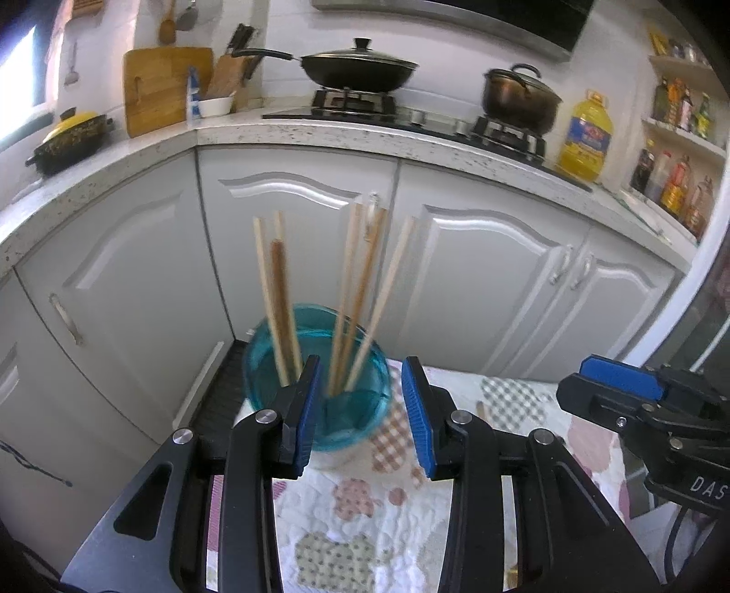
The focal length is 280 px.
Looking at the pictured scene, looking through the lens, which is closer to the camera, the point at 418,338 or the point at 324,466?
the point at 324,466

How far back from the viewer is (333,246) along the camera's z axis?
1.995 ft

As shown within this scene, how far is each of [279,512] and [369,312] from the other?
0.545 metres

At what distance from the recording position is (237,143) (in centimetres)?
45.3

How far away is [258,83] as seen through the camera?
78.7 cm

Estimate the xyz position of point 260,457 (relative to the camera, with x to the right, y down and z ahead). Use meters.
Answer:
(-0.027, 0.043, 0.063)

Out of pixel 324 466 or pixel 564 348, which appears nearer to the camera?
pixel 324 466

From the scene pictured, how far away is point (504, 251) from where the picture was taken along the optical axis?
53.7 centimetres

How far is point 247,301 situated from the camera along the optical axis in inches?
30.71

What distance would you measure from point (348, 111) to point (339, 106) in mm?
61

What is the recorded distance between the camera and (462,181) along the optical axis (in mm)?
463

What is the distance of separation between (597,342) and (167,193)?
1.223 metres

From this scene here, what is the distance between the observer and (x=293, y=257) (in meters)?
0.644

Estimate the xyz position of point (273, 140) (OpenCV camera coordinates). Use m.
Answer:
(-0.162, -0.294, 0.446)

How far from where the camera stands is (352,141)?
0.431 metres

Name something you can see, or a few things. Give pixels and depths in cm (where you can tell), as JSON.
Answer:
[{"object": "yellow oil bottle", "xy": [586, 137]}, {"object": "grey cabinet doors", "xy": [479, 283], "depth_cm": 60.2}, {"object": "speckled countertop", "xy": [320, 137], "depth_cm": 43.4}, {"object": "chopsticks", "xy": [361, 292], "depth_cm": 23.9}, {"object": "lidded wok", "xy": [361, 69], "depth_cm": 50.4}, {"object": "quilted patchwork cloth", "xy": [365, 502], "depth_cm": 23.7}]

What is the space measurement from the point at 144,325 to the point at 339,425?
497 mm

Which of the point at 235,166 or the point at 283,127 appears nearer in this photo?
the point at 283,127
